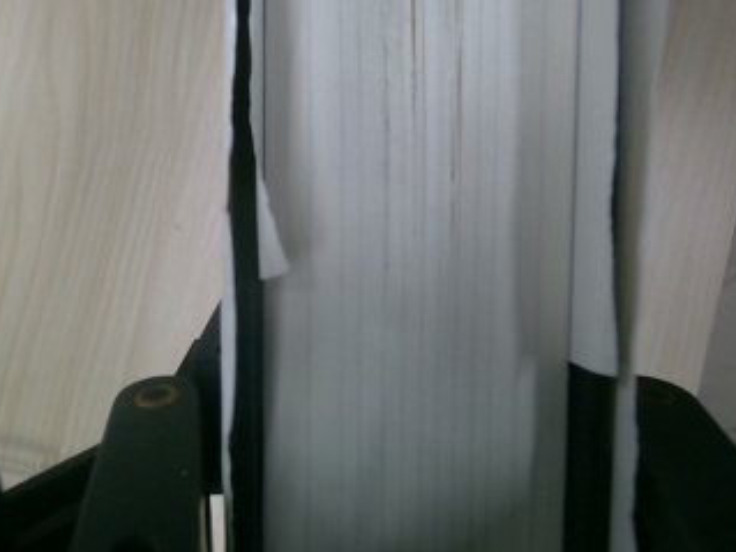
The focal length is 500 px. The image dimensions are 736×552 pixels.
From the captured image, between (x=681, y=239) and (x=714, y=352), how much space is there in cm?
9.4

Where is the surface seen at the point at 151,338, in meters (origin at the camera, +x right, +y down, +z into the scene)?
(-0.116, 0.033, 0.260)

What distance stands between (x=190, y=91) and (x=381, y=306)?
0.24 m

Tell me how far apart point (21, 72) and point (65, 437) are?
0.660 ft

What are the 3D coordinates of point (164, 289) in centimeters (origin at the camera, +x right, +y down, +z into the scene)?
(-10.9, 0.7, 26.0)

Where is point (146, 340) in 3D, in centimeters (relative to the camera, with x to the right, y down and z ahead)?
(-11.9, 3.5, 25.9)

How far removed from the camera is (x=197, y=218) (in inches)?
10.26

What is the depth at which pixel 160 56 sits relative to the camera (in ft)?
0.85

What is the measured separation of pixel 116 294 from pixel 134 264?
0.02 m

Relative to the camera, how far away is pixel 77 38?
10.22 inches

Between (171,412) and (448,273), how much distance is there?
0.137ft

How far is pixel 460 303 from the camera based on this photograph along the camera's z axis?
6.5 cm

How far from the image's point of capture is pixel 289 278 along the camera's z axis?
2.50 inches

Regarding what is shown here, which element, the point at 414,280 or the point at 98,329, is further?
the point at 98,329

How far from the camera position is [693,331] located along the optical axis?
26.5cm

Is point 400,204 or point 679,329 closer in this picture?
point 400,204

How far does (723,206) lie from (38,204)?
1.176 feet

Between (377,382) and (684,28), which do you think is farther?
(684,28)

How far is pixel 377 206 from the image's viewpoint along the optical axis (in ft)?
0.21

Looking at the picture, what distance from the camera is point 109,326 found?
0.26m

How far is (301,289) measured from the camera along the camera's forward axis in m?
0.06
